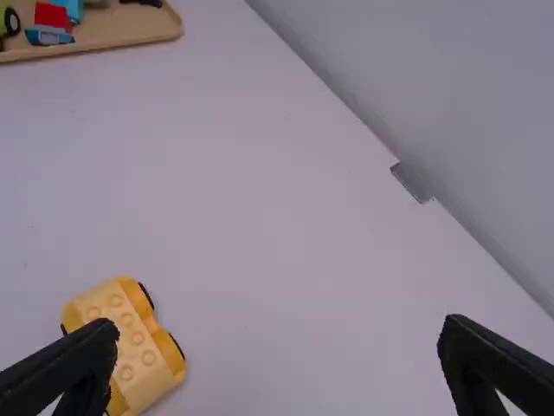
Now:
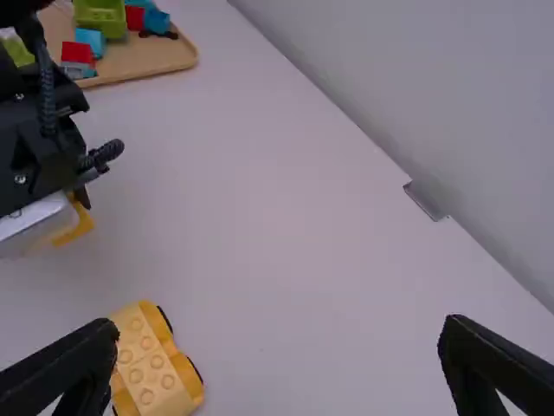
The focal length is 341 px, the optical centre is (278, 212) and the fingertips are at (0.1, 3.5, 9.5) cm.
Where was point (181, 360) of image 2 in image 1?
[162, 336]
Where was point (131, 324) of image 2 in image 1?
[110, 300]
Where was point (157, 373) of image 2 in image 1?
[137, 349]
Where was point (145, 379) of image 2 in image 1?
[126, 354]
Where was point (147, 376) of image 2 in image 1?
[127, 352]
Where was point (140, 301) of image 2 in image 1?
[120, 277]
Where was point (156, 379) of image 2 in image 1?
[136, 355]
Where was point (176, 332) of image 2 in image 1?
[158, 310]
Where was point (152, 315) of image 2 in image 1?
[133, 291]
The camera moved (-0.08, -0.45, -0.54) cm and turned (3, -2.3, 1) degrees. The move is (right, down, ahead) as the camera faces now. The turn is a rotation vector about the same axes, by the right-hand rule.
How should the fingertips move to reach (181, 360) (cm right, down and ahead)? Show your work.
Same point in image 1: (162, 336)
Lens distortion: small
Corrected for the turn = (162, 336) rotated by (-3, 2.3, -1) degrees = (177, 357)
Disparity in x = 177 - 181 = -4 px, too small to triangulate
Depth by eye ~ 25.2 cm
Right of the camera = (x - centre x) * depth / focal length = (181 - 278) * 25.2 / 341 = -7.2 cm
Down from the camera = (y - centre y) * depth / focal length = (360 - 212) * 25.2 / 341 = 10.9 cm
Offset = (right, down, depth) - fingertips = (-7.2, 10.9, 25.2) - (0.1, 3.5, 9.5) = (-7.3, 7.4, 15.7) cm
Between the fingers? no
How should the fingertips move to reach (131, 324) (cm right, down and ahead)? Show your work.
Same point in image 1: (110, 300)
Lens distortion: small
Corrected for the turn = (110, 300) rotated by (-3, 2.3, -1) degrees = (126, 320)
Disparity in x = 126 - 131 = -5 px, too small to triangulate
Depth by eye ~ 25.2 cm
Right of the camera ~ -11.0 cm
Down from the camera ~ 8.4 cm
Offset = (right, down, depth) - fingertips = (-11.0, 8.4, 25.2) - (0.1, 3.5, 9.5) = (-11.1, 4.9, 15.7) cm
Between the fingers? no
